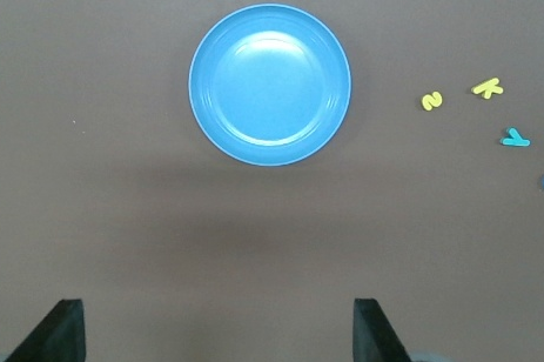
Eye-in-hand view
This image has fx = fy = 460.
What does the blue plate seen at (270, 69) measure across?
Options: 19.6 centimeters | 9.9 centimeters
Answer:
19.6 centimeters
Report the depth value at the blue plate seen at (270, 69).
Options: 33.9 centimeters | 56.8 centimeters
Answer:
56.8 centimeters
